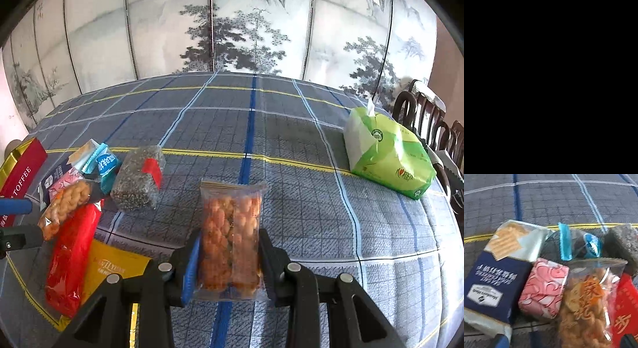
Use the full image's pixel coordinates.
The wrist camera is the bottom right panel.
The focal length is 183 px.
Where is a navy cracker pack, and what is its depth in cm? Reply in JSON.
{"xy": [498, 277], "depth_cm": 14.8}
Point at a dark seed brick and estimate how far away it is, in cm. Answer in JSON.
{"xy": [625, 250], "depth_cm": 17.2}
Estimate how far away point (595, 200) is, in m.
0.24
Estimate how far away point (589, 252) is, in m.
0.17
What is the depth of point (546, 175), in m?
0.26
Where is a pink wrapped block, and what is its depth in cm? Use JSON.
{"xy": [544, 289], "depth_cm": 14.0}
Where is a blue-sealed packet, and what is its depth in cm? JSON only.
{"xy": [581, 244], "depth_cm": 17.0}
